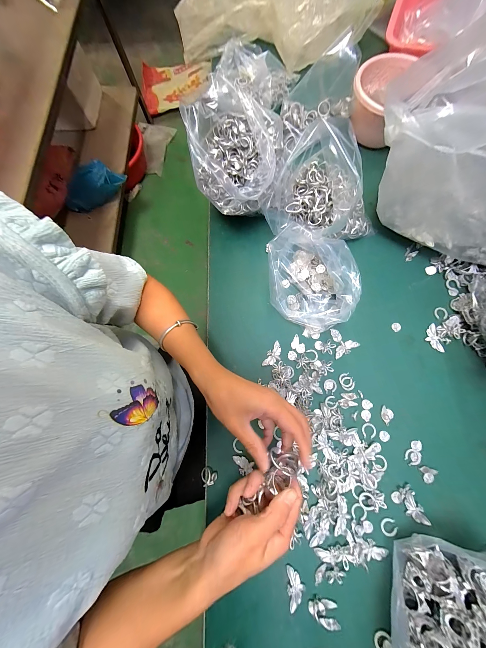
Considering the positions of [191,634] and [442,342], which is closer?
[442,342]

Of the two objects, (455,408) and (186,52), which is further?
(186,52)

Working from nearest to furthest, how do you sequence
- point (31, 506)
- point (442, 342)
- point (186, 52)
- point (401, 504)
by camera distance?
point (31, 506) < point (401, 504) < point (442, 342) < point (186, 52)

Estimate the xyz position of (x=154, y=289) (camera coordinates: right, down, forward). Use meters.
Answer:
(-0.130, -0.051, 0.329)

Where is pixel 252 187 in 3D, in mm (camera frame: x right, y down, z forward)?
(15, -215, 354)

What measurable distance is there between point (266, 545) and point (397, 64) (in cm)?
74.9

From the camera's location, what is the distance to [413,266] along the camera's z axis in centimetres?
41.5

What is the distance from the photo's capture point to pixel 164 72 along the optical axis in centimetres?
138.2

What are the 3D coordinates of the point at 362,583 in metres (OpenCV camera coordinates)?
(0.159, 0.347, 0.300)

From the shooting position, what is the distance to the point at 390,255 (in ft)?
1.388

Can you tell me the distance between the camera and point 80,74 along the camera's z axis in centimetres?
106.2

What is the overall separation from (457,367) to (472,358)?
3.1 cm

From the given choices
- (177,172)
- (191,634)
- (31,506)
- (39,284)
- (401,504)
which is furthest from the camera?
(177,172)

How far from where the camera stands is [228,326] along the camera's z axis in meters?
0.396

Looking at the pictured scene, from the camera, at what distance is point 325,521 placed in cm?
31.9

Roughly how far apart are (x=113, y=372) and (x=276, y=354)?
0.245m

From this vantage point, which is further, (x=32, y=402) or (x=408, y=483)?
(x=408, y=483)

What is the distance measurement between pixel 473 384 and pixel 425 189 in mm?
327

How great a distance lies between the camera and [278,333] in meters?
0.389

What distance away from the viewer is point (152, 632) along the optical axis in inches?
8.33

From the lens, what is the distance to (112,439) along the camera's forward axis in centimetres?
19.5

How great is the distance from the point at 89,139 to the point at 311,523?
1623 mm

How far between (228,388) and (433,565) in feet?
1.099
